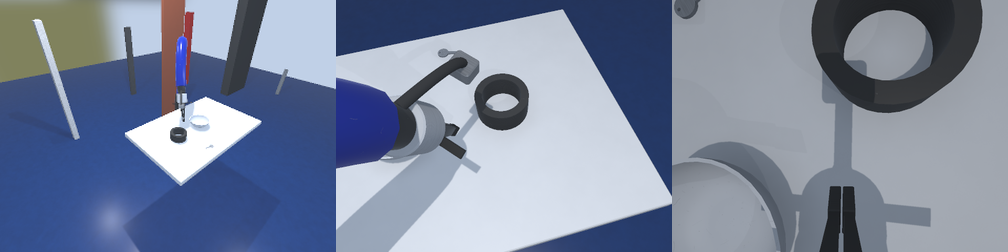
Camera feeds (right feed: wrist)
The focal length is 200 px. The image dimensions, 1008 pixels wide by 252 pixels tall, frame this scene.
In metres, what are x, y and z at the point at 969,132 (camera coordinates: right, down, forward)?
(0.104, 0.005, 0.163)

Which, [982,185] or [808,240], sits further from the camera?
[808,240]

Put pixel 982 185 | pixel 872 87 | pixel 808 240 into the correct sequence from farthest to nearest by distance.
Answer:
pixel 808 240 → pixel 982 185 → pixel 872 87

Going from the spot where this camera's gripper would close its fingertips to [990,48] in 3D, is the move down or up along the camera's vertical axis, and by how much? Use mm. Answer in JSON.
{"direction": "up", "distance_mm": 106}

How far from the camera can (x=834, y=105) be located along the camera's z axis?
0.183m

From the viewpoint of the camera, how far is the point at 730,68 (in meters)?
0.204

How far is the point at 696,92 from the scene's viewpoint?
209 mm

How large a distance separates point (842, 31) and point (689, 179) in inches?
7.28

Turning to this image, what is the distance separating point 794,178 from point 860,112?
8.5 cm

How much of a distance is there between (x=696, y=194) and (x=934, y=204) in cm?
21.3

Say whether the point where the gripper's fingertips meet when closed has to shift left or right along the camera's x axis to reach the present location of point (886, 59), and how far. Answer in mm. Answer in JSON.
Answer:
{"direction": "right", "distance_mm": 39}

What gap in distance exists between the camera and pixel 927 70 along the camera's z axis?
0.125 meters

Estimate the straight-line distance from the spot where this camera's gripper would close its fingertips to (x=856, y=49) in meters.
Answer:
0.127

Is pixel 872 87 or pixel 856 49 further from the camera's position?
pixel 856 49

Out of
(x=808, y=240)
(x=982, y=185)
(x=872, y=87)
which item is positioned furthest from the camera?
(x=808, y=240)

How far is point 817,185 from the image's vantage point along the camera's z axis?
182mm

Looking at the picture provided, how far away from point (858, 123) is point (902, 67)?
61 mm

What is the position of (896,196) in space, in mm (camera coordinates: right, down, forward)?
(48, 60, 170)

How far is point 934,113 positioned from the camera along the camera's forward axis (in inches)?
6.64

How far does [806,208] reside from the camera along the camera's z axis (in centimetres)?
18.3

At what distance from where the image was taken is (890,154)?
17.3cm

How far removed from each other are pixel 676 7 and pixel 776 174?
8.06 inches

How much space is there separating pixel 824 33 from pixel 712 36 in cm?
14.3

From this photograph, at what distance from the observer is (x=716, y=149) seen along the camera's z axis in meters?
0.202

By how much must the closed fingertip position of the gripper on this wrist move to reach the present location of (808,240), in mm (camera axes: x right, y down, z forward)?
(-29, 58, 55)

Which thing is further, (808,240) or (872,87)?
(808,240)

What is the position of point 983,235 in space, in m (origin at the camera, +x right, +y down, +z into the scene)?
(0.112, 0.085, 0.158)
